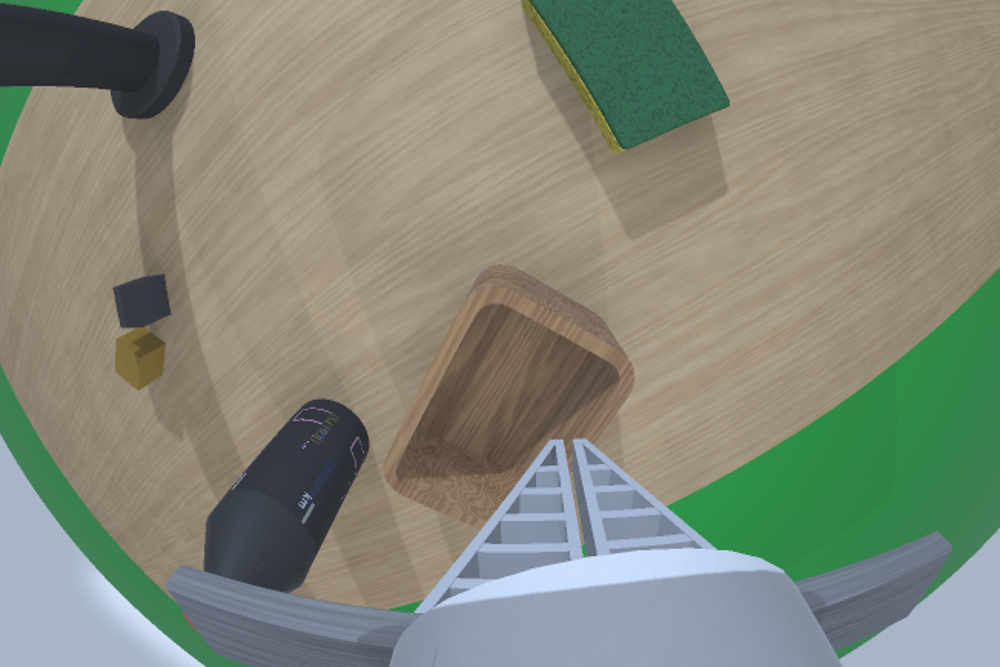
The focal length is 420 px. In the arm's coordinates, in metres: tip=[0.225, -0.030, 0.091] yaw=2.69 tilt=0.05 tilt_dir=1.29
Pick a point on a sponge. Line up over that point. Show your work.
Sponge: pixel (624, 46)
Going straight down, the gripper lands at: (538, 298)
Gap right in the image: about 0.047 m
Gap up in the image: about 0.148 m
Image right, in the arm's axes = (cos(yaw), sin(yaw)) = (cos(2.69), sin(2.69)) = (-0.900, 0.436)
Image up, in the arm's axes = (-sin(yaw), cos(yaw)) = (-0.436, -0.900)
Move = gap right * image right + gap up * image up = 0.047 * (-0.900, 0.436) + 0.148 * (-0.436, -0.900) = (-0.107, -0.113) m
New position = tip + move = (0.225, -0.030) + (-0.107, -0.113) = (0.118, -0.143) m
Distance to move = sqrt((-0.107)^2 + (-0.113)^2) = 0.156 m
Already lined up (within 0.02 m)? 0.156 >= 0.02, so no
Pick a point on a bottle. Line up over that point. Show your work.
Bottle: pixel (286, 500)
Going straight down, the gripper lands at: (538, 298)
Gap right in the image: about -0.137 m
Gap up in the image: about -0.078 m
Image right, in the arm's axes = (cos(yaw), sin(yaw)) = (cos(2.69), sin(2.69)) = (-0.900, 0.436)
Image up, in the arm's axes = (-sin(yaw), cos(yaw)) = (-0.436, -0.900)
Move = gap right * image right + gap up * image up = -0.137 * (-0.900, 0.436) + (-0.078) * (-0.436, -0.900) = (0.157, 0.010) m
New position = tip + move = (0.225, -0.030) + (0.157, 0.010) = (0.382, -0.020) m
Distance to move = sqrt(0.157^2 + 0.010^2) = 0.157 m
Already lined up (within 0.02 m)? 0.157 >= 0.02, so no
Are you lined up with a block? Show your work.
Block: pixel (142, 301)
Going straight down, the gripper lands at: (538, 298)
Gap right in the image: about -0.296 m
Gap up in the image: about 0.024 m
Image right, in the arm's axes = (cos(yaw), sin(yaw)) = (cos(2.69), sin(2.69)) = (-0.900, 0.436)
Image up, in the arm's axes = (-sin(yaw), cos(yaw)) = (-0.436, -0.900)
Move = gap right * image right + gap up * image up = -0.296 * (-0.900, 0.436) + 0.024 * (-0.436, -0.900) = (0.256, -0.151) m
New position = tip + move = (0.225, -0.030) + (0.256, -0.151) = (0.481, -0.181) m
Distance to move = sqrt(0.256^2 + (-0.151)^2) = 0.297 m
Lined up (within 0.02 m)? 0.297 >= 0.02, so no
